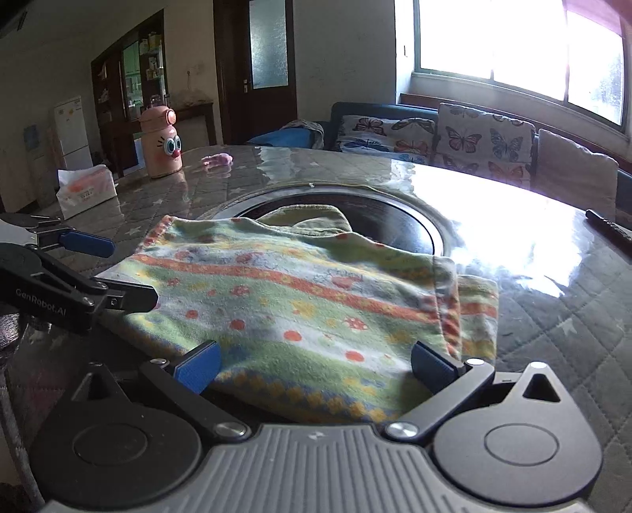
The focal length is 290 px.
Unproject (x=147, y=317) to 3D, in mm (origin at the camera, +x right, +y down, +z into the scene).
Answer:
(-116, 30, 176)

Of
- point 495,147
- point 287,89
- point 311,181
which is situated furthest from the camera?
point 287,89

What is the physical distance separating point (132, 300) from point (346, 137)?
5.877ft

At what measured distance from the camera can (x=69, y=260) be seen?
0.283 meters

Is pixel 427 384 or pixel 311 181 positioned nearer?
pixel 427 384

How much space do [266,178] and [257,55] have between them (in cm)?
264.4

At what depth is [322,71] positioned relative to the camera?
5.847 ft

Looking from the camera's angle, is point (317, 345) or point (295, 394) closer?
point (295, 394)

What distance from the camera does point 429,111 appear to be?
1.524 m

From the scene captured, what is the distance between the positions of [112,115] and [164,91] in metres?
1.657

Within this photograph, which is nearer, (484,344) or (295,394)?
(295,394)

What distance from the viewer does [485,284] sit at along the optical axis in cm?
20.7

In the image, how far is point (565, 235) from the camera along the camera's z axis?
0.303 meters

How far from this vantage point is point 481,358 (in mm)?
155

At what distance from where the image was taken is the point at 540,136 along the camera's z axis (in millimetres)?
1173

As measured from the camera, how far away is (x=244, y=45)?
2.116 metres

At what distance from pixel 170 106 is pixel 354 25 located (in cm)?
205.6

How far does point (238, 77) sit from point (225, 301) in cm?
296.7

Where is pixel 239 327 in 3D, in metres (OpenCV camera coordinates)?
(-0.045, 0.031, 0.167)

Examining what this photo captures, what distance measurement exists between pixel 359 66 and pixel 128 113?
3.786 meters

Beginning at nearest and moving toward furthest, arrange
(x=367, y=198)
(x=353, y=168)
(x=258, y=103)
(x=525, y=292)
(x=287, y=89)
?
(x=525, y=292), (x=367, y=198), (x=353, y=168), (x=287, y=89), (x=258, y=103)

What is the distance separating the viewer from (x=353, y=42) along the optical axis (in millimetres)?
1554

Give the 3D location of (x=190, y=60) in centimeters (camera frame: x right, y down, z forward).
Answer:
(-125.8, -213.6, 215.2)
